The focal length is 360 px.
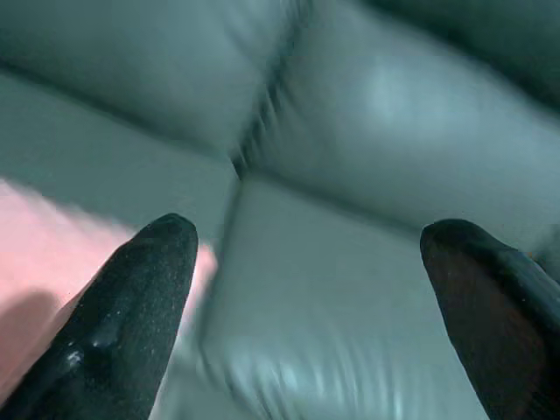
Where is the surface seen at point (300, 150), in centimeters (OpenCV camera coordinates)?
(2.5, -7.3, 47.9)

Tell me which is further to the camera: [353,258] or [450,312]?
[353,258]

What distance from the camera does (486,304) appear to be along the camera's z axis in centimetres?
7.3

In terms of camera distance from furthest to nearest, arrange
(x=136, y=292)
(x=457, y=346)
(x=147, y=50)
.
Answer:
(x=147, y=50) > (x=457, y=346) > (x=136, y=292)

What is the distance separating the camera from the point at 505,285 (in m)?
0.07

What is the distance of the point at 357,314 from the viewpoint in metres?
0.36

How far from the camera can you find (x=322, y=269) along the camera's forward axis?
15.41 inches

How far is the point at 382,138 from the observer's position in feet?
1.55

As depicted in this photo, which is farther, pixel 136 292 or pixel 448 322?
pixel 448 322

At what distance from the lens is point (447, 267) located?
0.09 m

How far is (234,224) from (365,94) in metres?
0.23

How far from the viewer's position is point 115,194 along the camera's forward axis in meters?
0.33

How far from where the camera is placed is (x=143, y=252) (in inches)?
2.92

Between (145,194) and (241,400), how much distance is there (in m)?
0.21

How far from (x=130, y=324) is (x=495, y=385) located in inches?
2.75

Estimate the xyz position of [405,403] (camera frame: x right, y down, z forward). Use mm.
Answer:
(114, 183, 327)

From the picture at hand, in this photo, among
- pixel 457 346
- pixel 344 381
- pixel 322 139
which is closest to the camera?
pixel 457 346

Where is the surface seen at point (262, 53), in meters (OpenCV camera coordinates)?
(-0.025, -0.190, 0.446)

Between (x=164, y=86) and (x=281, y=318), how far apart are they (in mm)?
290

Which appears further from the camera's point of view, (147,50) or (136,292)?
(147,50)

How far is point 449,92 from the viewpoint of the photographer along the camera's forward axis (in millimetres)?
469

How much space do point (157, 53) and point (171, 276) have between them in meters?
0.38

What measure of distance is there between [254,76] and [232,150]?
0.10m
